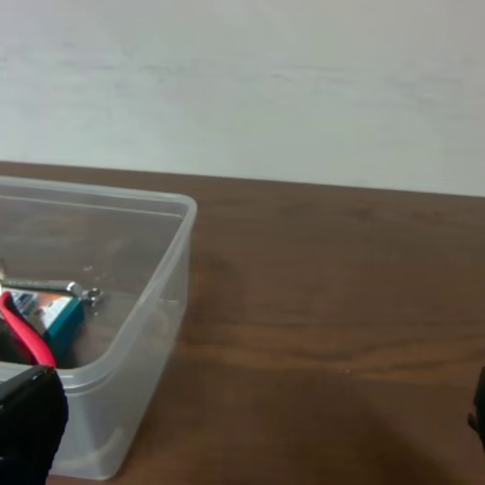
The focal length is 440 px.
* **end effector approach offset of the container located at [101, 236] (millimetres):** 250
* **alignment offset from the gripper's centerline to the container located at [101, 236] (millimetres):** left: 131 / down: 72
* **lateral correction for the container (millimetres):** left: 131
